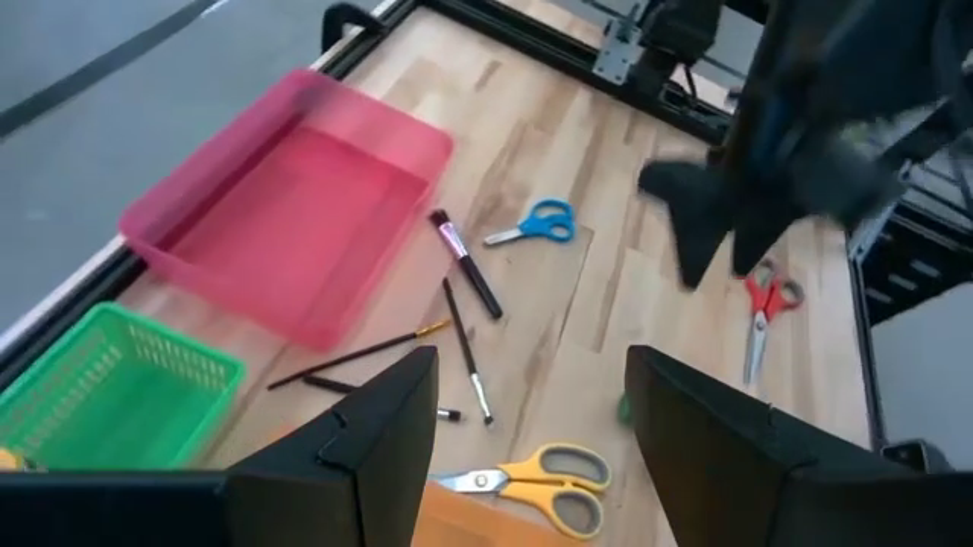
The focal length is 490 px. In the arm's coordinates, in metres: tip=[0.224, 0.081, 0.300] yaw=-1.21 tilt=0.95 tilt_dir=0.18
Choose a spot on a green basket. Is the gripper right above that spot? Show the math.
Green basket: at (116, 404)
Spot straight below the gripper: (399, 528)
Gap right in the image ≈ -0.214 m
Gap up in the image ≈ 0.073 m
Image right, in the arm's axes = (cos(yaw), sin(yaw)) = (cos(-1.21), sin(-1.21)) = (0.353, -0.936)
Image up, in the arm's axes = (-sin(yaw), cos(yaw)) = (0.936, 0.353)
Move = gap right × image right + gap up × image up = -0.214 × (0.353, -0.936) + 0.073 × (0.936, 0.353) = (-0.007, 0.226) m
Target = tip + move = (0.224, 0.081) + (-0.007, 0.226) = (0.217, 0.307) m
Distance to move = √((-0.007)² + 0.226²) = 0.226 m
Lined up (within 0.02 m)? 0.226 ≥ 0.02, so no
